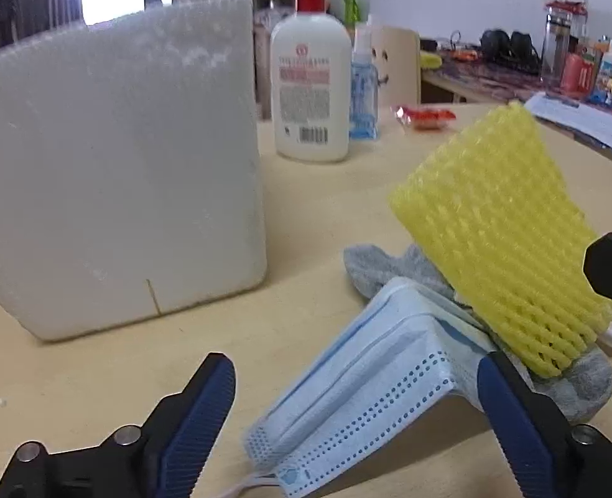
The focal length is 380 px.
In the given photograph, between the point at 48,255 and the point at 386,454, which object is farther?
the point at 48,255

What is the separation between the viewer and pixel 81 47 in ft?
0.39

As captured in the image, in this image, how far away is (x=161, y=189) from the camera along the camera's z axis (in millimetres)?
169

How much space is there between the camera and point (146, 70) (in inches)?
5.39

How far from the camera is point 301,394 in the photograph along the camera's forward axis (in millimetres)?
129

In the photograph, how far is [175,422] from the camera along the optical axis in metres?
0.08

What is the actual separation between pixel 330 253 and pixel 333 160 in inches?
5.70

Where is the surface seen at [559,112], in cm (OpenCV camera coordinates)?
(47.8, -26.9, 58.5)

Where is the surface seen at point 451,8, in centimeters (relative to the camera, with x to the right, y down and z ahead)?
(59.7, -105.5, 133.8)

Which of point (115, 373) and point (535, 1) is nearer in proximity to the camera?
point (115, 373)

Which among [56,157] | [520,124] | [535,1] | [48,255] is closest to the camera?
[520,124]

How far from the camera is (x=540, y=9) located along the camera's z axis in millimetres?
933

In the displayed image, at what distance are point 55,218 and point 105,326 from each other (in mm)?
73

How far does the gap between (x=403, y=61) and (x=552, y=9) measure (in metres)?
0.52

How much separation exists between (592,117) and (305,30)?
0.65m

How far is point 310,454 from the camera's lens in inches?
4.83

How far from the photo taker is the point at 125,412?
0.16 m

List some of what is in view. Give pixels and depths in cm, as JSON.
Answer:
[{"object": "pale blue face mask", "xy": [371, 381], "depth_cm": 11.6}]
